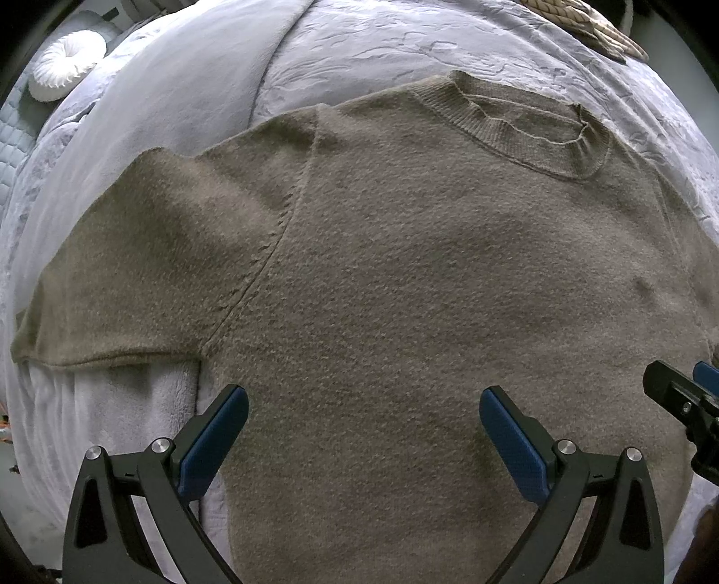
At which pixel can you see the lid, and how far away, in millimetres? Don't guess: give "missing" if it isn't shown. missing
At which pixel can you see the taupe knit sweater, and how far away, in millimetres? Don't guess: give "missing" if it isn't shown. [405, 292], 116 mm
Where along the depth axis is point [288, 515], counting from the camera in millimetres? I'd say 102 mm.
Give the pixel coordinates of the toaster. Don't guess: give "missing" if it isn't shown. missing
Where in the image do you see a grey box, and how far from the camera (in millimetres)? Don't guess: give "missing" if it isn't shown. missing
